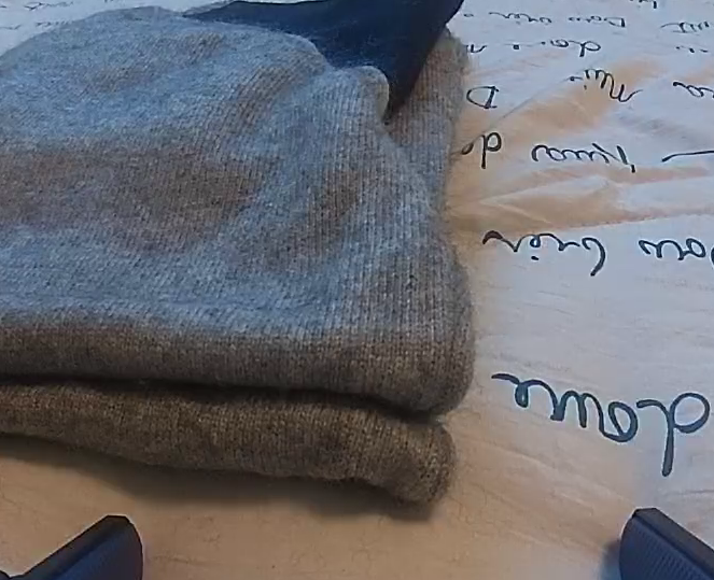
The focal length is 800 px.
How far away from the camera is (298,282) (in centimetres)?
16.3

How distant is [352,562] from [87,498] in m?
0.056

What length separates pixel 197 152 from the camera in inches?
7.97

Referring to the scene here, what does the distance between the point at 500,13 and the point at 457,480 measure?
0.354 metres

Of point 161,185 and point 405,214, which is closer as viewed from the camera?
point 405,214

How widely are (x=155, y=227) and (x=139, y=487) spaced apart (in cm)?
6.7

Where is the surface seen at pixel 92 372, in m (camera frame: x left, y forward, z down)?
(0.052, 0.151, 0.016)

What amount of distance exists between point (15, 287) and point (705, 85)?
29.0 centimetres

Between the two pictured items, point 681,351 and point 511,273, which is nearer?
point 681,351

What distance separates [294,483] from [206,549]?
2.2 cm

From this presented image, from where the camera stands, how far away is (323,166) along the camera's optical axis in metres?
0.183

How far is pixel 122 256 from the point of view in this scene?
18.5 cm

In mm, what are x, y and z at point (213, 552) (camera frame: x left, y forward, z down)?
(27, 142, 48)

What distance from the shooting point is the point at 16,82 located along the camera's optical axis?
0.837ft

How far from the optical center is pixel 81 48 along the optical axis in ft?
0.938

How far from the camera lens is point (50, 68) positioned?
0.274m

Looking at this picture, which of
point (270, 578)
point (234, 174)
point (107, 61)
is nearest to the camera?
point (270, 578)

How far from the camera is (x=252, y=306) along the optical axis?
157mm

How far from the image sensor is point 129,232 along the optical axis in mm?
193

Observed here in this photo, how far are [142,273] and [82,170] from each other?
5.1 cm

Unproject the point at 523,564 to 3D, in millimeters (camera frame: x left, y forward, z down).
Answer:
(-30, 136, 49)

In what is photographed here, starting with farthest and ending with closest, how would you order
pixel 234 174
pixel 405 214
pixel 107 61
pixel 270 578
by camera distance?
1. pixel 107 61
2. pixel 234 174
3. pixel 405 214
4. pixel 270 578

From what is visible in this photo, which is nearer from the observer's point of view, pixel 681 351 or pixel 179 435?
pixel 179 435
